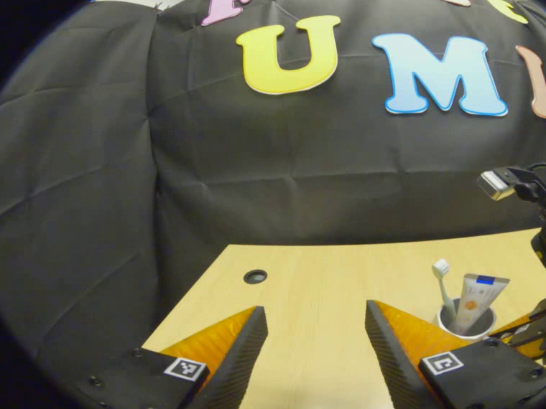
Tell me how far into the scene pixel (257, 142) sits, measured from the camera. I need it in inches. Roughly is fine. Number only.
30

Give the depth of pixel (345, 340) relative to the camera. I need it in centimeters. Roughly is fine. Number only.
32

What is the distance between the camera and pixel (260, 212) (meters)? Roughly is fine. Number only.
0.83

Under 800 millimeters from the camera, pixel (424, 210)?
yes

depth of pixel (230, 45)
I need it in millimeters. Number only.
689

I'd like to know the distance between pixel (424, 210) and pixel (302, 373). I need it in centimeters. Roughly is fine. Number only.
64

